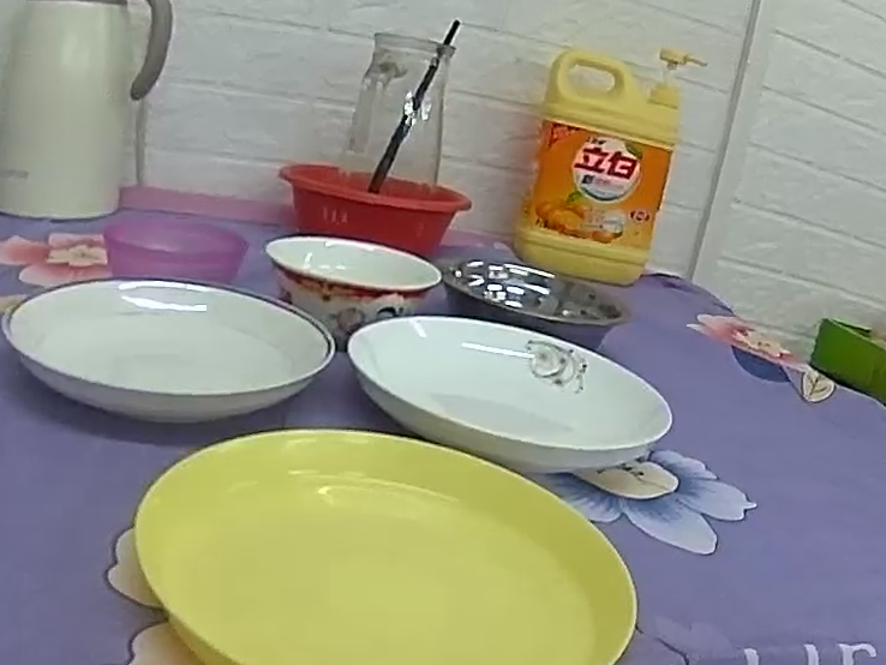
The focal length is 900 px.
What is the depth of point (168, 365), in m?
0.47
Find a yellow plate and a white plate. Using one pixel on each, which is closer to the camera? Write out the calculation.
Yellow plate: at (367, 583), depth ~ 33.3 cm
White plate: at (520, 399), depth ~ 52.9 cm
Comparison: 33.3 < 52.9
Closer: yellow plate
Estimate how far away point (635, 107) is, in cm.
85.9
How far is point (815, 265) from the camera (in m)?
1.10
